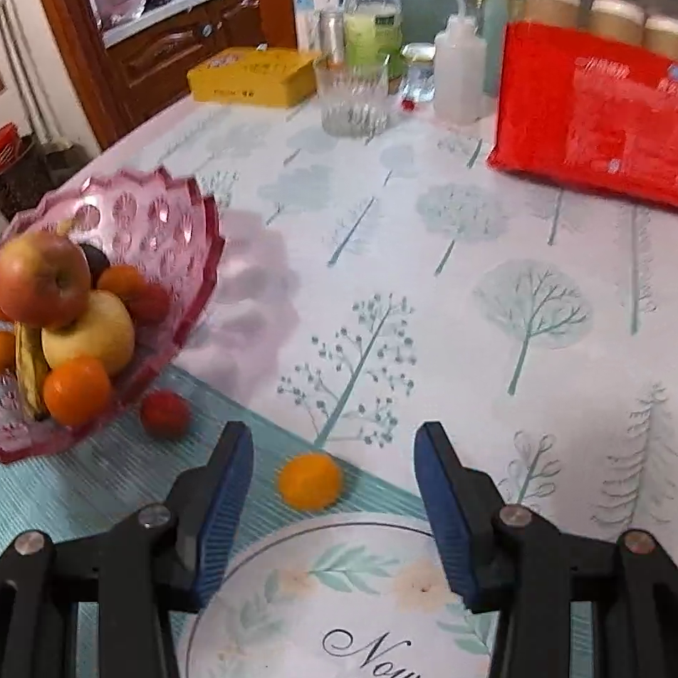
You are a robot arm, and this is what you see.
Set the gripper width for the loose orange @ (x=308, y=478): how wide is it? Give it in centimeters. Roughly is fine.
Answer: roughly 4 cm
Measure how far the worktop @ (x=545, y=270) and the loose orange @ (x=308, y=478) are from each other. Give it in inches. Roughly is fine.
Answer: Roughly 10 in in a straight line.
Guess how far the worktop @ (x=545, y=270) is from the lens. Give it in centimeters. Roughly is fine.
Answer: Its depth is about 33 cm.
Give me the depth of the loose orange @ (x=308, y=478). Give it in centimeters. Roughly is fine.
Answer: 22 cm or so.
